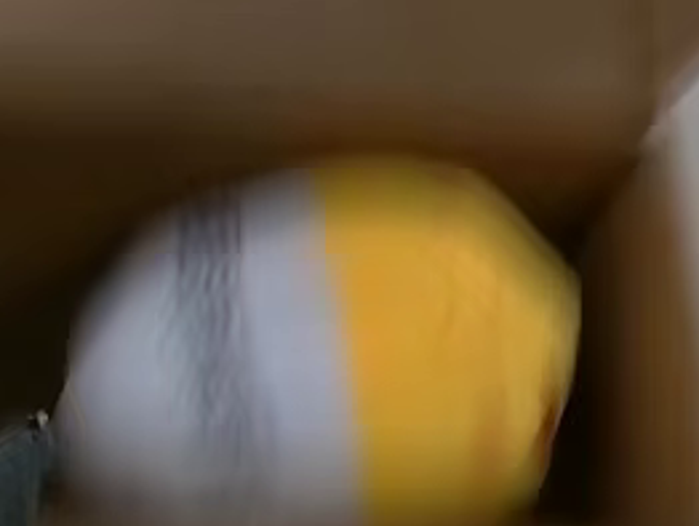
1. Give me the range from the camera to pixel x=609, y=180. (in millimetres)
About 212 mm from the camera.
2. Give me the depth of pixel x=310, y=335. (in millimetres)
The depth is 173 mm.
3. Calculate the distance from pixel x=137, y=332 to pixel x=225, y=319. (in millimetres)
That's roughly 15 mm.
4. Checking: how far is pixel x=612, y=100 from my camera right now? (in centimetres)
That's 20 cm.
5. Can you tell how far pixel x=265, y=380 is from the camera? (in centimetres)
Close to 17 cm.
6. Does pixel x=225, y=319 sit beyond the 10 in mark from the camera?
no
